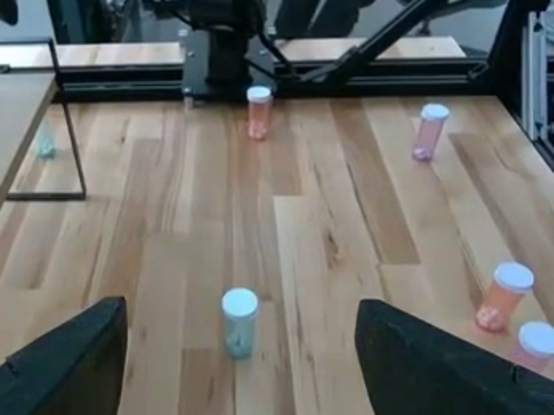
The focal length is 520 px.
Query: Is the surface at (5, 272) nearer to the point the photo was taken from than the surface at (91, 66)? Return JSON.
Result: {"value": true}
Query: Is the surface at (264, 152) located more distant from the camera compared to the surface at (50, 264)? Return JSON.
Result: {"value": true}
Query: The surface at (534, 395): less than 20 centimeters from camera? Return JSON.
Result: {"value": true}
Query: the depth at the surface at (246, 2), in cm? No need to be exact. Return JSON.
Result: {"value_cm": 62}
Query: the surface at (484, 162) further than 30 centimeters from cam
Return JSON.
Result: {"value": true}
